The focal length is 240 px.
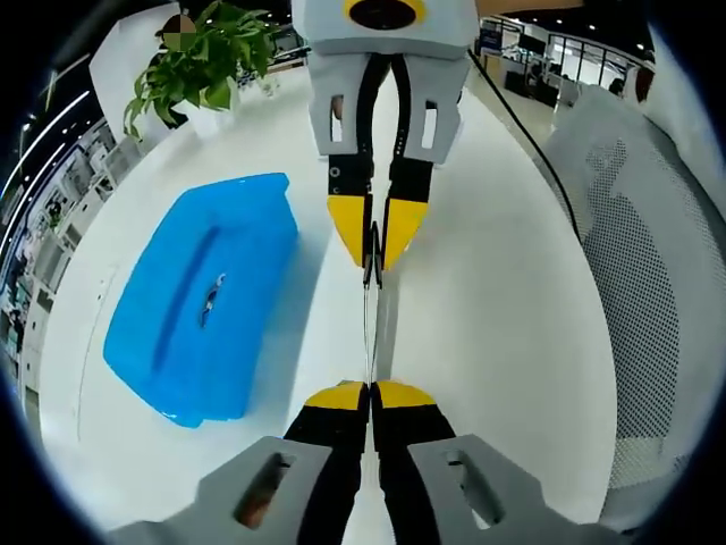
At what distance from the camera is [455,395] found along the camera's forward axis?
11.3 centimetres

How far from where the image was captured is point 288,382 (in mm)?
125

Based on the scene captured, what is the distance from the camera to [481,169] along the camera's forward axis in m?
0.226

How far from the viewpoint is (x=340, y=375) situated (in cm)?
12.6

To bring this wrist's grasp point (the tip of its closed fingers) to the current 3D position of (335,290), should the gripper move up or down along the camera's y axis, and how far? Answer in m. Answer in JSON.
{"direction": "up", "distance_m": 0.047}

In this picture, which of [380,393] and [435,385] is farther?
[435,385]

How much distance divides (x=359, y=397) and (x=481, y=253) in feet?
0.434

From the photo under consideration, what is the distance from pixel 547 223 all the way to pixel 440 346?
0.534ft

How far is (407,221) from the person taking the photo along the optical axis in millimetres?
124

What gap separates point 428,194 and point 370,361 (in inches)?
3.77

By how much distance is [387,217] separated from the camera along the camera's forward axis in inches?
4.90

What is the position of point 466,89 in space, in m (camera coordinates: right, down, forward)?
(0.261, -0.485, 0.454)

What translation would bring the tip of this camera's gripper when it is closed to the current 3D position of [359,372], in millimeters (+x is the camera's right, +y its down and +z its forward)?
(-9, -3, 10)

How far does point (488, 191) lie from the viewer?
0.668 ft

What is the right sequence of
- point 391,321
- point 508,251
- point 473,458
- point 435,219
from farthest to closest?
point 435,219, point 508,251, point 391,321, point 473,458

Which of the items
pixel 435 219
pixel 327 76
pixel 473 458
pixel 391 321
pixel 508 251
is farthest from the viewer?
pixel 435 219

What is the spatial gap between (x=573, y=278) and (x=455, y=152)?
19.3 cm

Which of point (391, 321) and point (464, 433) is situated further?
point (391, 321)

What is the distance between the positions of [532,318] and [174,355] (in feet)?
0.862

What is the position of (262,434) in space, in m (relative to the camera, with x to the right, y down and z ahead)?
(-0.061, 0.094, 0.106)

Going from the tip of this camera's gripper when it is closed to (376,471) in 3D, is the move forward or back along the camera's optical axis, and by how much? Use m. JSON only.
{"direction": "back", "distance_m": 0.022}

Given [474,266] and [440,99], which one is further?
[474,266]

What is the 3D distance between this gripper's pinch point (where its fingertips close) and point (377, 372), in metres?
0.010

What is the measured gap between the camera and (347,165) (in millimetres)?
115

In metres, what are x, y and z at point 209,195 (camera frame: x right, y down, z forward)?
(-0.139, -0.068, 0.169)

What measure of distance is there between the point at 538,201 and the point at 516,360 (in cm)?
17.1

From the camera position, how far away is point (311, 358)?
5.22 inches
